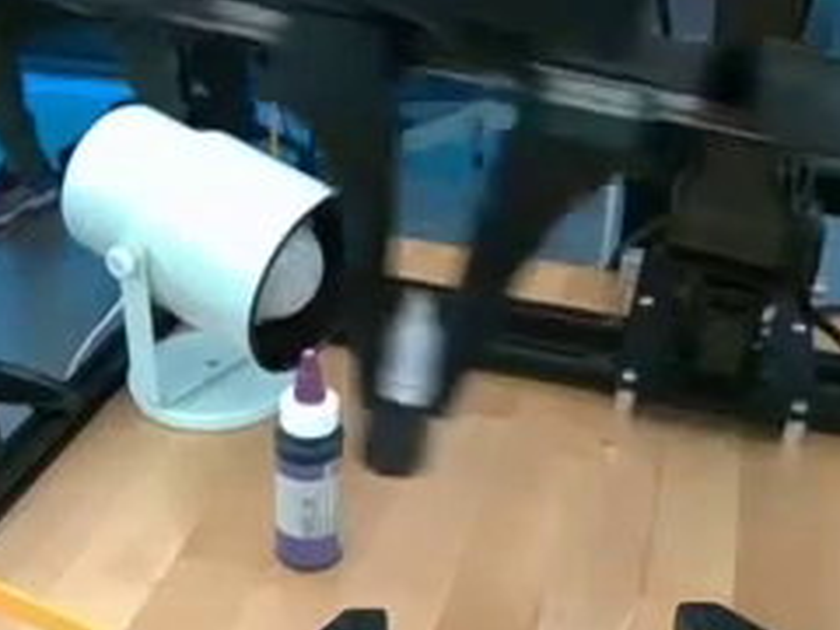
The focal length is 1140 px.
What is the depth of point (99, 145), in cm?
65.1
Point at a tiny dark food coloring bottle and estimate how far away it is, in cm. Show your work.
Pixel: (306, 505)
Endpoints: (309, 355), (309, 568)
Apparent size = 568 - 355 = 213 px
Actual size ≈ 11.2 cm
Depth = focal length · actual size / apparent size = 1140 · 11.2 / 213 = 59.9 cm
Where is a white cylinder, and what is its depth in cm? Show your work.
Pixel: (183, 194)
Endpoints: (159, 303), (240, 141)
Apparent size = √((240 - 159)² + (303 - 141)²) = 181 px
Actual size ≈ 10.3 cm
Depth = focal length · actual size / apparent size = 1140 · 10.3 / 181 = 64.9 cm
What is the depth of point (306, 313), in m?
0.668
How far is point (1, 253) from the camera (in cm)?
285.2
